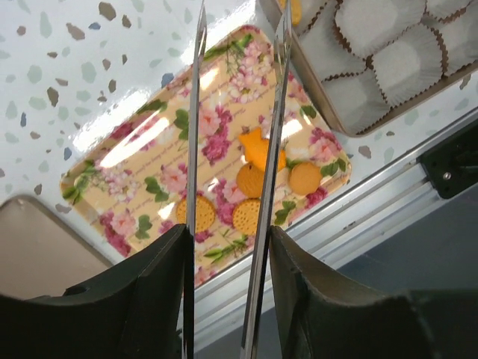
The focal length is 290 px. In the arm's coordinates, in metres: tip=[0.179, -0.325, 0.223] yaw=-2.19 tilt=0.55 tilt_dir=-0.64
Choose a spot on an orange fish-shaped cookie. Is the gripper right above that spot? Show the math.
Orange fish-shaped cookie: pixel (256, 146)
Going straight down, the gripper lands at: (231, 153)
Offset right in the image ≈ 0.028 m
Offset up in the image ≈ 0.011 m
Image right, in the arm's axes = (cos(yaw), sin(yaw)) = (cos(-2.19), sin(-2.19)) = (-0.580, -0.814)
Image up, in the arm's axes = (-sin(yaw), cos(yaw)) = (0.814, -0.580)
Move = offset right × image right + offset up × image up = 0.028 × (-0.580, -0.814) + 0.011 × (0.814, -0.580) = (-0.007, -0.029) m
Goal = tip + move = (0.179, -0.325) + (-0.007, -0.029) = (0.172, -0.354) m
Distance to move = √((-0.007)² + (-0.029)²) = 0.030 m
Lined up (within 0.02 m)? 0.030 ≥ 0.02, so no
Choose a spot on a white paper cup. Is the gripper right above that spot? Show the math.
White paper cup: pixel (407, 66)
Going straight down, the gripper lands at: (231, 153)
Offset right in the image ≈ 0.193 m
Offset up in the image ≈ 0.100 m
Image right, in the arm's axes = (cos(yaw), sin(yaw)) = (cos(-2.19), sin(-2.19)) = (-0.580, -0.814)
Image up, in the arm's axes = (-sin(yaw), cos(yaw)) = (0.814, -0.580)
Move = offset right × image right + offset up × image up = 0.193 × (-0.580, -0.814) + 0.100 × (0.814, -0.580) = (-0.031, -0.215) m
Goal = tip + move = (0.179, -0.325) + (-0.031, -0.215) = (0.148, -0.540) m
Distance to move = √((-0.031)² + (-0.215)²) = 0.217 m
Lined up (within 0.02 m)? 0.217 ≥ 0.02, so no
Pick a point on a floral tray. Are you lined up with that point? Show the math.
Floral tray: pixel (127, 187)
Going straight down, the gripper lands at: (231, 153)
Offset right in the image ≈ -0.127 m
Offset up in the image ≈ -0.043 m
Image right, in the arm's axes = (cos(yaw), sin(yaw)) = (cos(-2.19), sin(-2.19)) = (-0.580, -0.814)
Image up, in the arm's axes = (-sin(yaw), cos(yaw)) = (0.814, -0.580)
Move = offset right × image right + offset up × image up = -0.127 × (-0.580, -0.814) + (-0.043) × (0.814, -0.580) = (0.039, 0.128) m
Goal = tip + move = (0.179, -0.325) + (0.039, 0.128) = (0.218, -0.197) m
Distance to move = √(0.039² + 0.128²) = 0.134 m
Lined up (within 0.02 m)? 0.134 ≥ 0.02, so no
